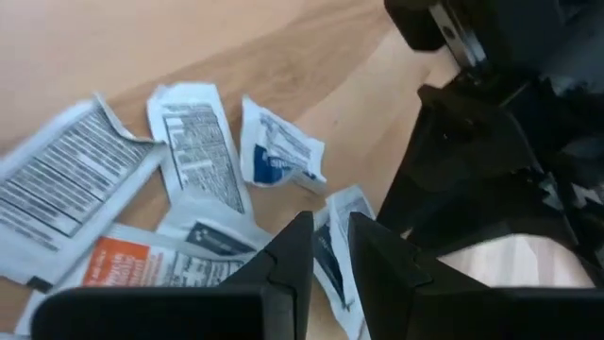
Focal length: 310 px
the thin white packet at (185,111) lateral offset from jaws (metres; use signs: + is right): -0.055
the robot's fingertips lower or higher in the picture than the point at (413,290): higher
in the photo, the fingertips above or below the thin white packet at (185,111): below
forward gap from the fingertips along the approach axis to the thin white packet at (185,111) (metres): 0.021
